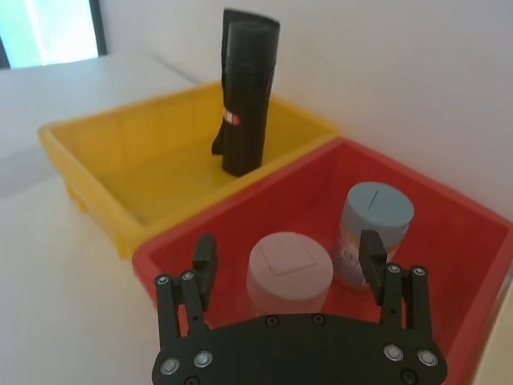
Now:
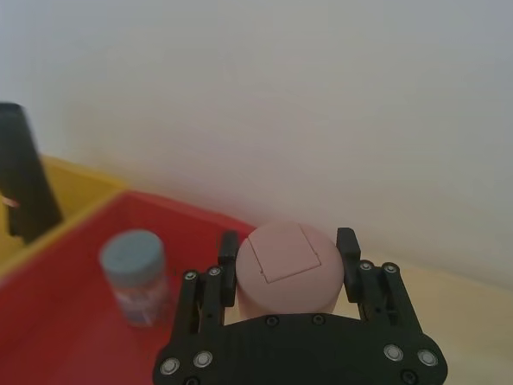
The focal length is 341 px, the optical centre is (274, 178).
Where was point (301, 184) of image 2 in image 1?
out of view
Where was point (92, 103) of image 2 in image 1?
[319, 38]
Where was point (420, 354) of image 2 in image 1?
on the gripper
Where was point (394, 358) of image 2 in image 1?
on the gripper
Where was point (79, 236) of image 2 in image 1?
[299, 172]
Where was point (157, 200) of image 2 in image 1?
[377, 156]
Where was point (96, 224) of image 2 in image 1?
[313, 165]
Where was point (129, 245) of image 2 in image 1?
[375, 196]
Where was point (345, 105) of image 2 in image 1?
out of view
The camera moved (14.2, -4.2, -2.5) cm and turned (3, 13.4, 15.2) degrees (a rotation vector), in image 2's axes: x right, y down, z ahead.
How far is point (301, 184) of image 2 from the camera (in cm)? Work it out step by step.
Match in image 1: out of view, so can't triangulate
Depth by eye ~ 33.5 cm
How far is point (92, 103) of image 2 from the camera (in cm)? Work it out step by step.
Match in image 1: (319, 38)
Lens distortion: small
With the camera's turn undone = (319, 38) rotated by (-3, -13.4, -15.2) degrees = (204, 61)
Disparity in x = 204 - 92 = 112 px
Pixels from centre = 204 - 274 = -70 px
Depth = (focal length * move right - pixels from centre * move ahead) / disparity = (341 * 14.2 - (-70) * (-2.5)) / 112 = (4842.2 - 175) / 112 = 4667.2 / 112 = 41.7 cm
